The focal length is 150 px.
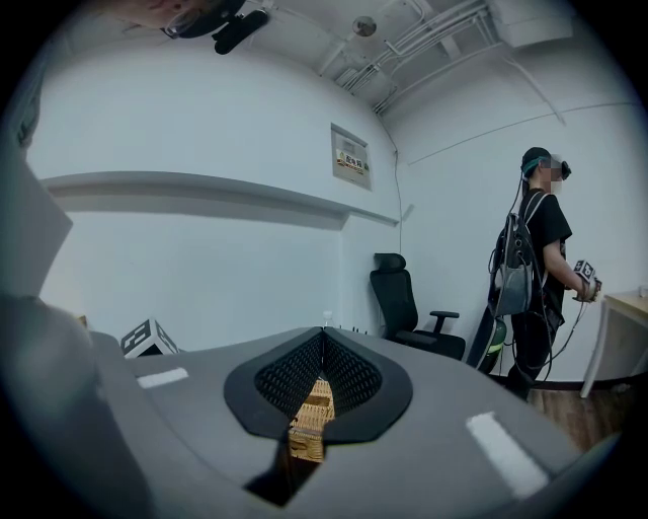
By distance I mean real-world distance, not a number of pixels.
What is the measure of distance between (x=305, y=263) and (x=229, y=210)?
22.08 inches

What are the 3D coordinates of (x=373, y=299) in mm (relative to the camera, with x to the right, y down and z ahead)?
(398, 379, 1188)

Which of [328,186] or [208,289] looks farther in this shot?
[328,186]

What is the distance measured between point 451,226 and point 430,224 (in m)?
0.190

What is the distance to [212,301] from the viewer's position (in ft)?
2.184

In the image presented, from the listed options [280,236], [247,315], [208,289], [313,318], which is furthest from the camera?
[313,318]

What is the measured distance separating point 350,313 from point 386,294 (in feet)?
0.981

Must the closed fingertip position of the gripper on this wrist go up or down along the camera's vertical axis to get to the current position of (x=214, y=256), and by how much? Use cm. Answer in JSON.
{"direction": "up", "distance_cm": 3.4}

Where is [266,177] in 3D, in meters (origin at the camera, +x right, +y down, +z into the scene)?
(-0.307, -0.400, 0.731)

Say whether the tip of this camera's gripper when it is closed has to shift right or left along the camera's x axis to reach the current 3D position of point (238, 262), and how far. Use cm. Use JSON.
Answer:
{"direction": "left", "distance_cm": 46.3}

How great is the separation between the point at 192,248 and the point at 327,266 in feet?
2.761

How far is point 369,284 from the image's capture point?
3.844 ft

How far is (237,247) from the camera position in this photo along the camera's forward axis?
767 millimetres

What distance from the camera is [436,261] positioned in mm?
1201

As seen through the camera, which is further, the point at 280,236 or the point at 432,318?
the point at 432,318

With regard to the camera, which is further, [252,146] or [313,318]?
[313,318]

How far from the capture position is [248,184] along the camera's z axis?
2.310 ft

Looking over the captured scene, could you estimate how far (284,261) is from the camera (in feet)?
3.002

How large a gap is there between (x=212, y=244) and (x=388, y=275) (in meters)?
1.214

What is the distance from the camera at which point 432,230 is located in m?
1.234

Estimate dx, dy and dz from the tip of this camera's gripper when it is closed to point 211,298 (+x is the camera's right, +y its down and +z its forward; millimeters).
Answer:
(-582, 181, 559)

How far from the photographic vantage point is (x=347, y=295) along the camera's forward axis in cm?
110.1

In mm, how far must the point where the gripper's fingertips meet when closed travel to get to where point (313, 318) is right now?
978

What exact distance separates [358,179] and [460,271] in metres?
1.158

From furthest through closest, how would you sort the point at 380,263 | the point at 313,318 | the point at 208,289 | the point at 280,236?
the point at 380,263
the point at 313,318
the point at 280,236
the point at 208,289

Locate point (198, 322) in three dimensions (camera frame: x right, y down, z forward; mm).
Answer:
(-649, 359, 613)

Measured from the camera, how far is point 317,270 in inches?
41.17
